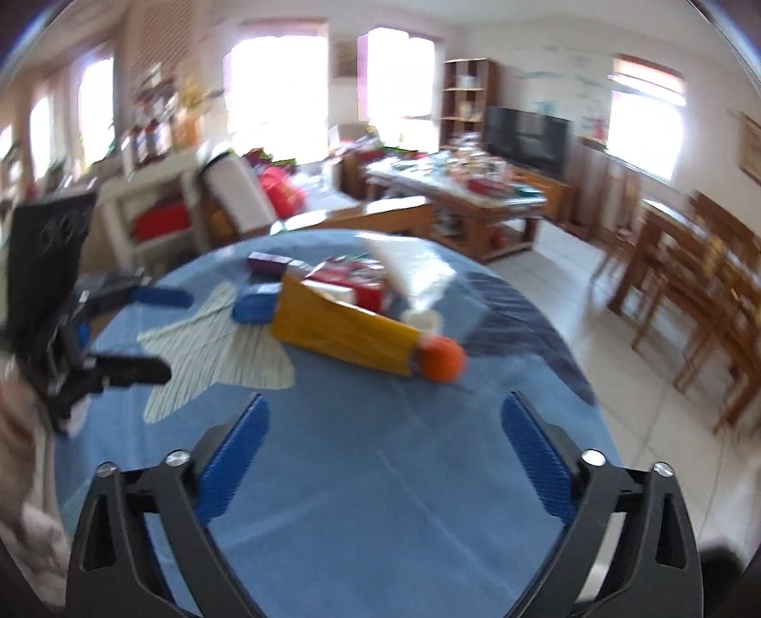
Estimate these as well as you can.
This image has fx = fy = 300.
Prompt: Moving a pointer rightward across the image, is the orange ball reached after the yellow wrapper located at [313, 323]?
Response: yes

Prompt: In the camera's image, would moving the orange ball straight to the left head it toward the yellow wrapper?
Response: yes

